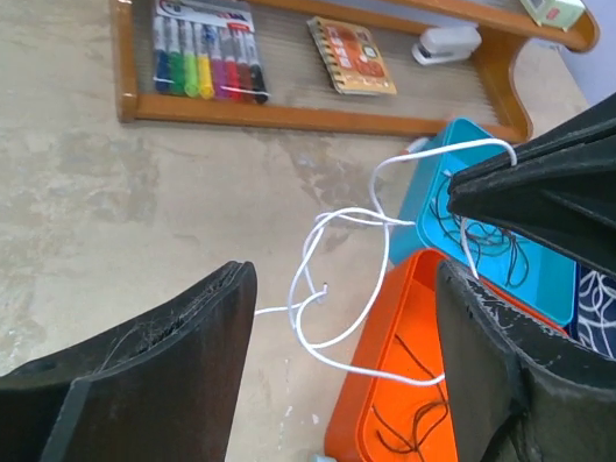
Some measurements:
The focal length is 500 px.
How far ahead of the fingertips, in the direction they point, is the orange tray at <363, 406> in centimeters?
4.0
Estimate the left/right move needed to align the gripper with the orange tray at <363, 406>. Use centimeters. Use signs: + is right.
0.4
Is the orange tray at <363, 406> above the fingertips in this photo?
no
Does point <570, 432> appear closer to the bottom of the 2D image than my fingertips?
yes
